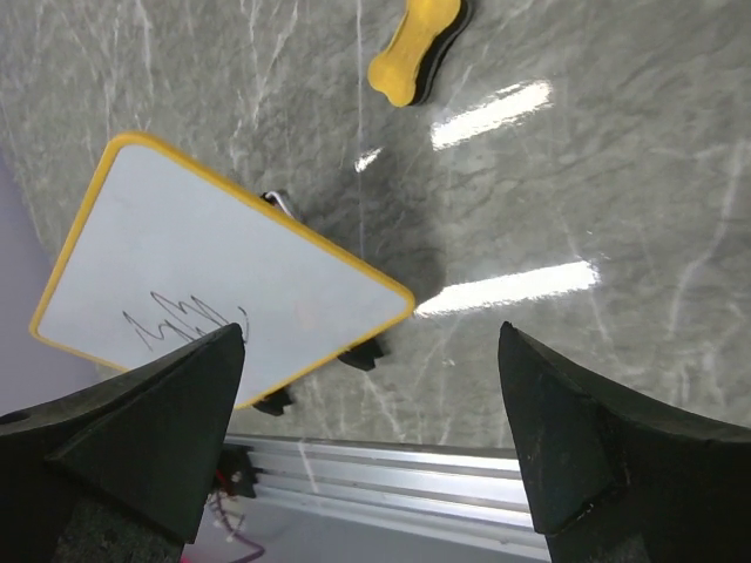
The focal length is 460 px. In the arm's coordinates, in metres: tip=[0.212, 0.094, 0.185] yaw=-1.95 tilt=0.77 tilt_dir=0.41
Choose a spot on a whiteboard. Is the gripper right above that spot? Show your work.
Whiteboard: pixel (173, 255)
Spot straight below the gripper: (541, 226)
Gap right in the image ≈ -0.199 m
Gap up in the image ≈ -0.021 m
Image right, in the arm's axes = (cos(yaw), sin(yaw)) = (cos(-1.95), sin(-1.95)) = (-0.370, -0.929)
Image up, in the arm's axes = (-sin(yaw), cos(yaw)) = (0.929, -0.370)
Move = gap right × image right + gap up × image up = -0.199 × (-0.370, -0.929) + (-0.021) × (0.929, -0.370) = (0.054, 0.193) m
Target = tip + move = (0.212, 0.094) + (0.054, 0.193) = (0.266, 0.287) m
Length of the move = √(0.054² + 0.193²) = 0.200 m
Lined up (within 0.02 m)? 0.200 ≥ 0.02, so no
